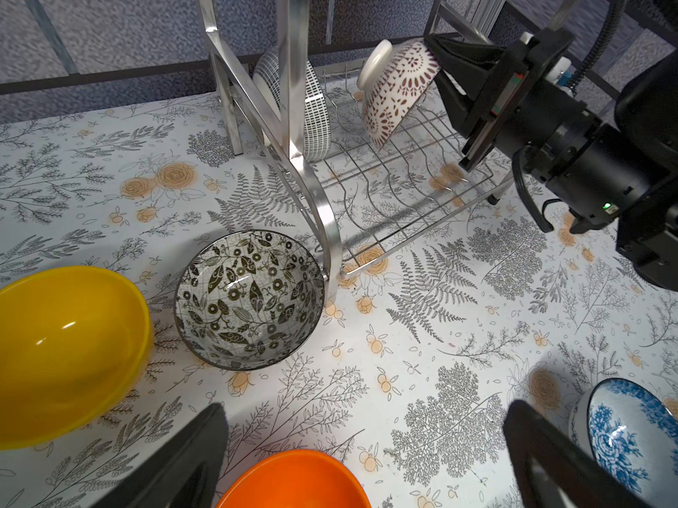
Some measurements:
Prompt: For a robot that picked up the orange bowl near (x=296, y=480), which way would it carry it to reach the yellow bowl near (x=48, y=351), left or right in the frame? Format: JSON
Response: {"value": "left"}

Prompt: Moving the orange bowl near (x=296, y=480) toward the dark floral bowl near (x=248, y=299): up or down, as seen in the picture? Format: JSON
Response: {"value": "up"}

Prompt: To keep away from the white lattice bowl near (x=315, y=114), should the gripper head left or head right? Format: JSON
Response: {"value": "right"}

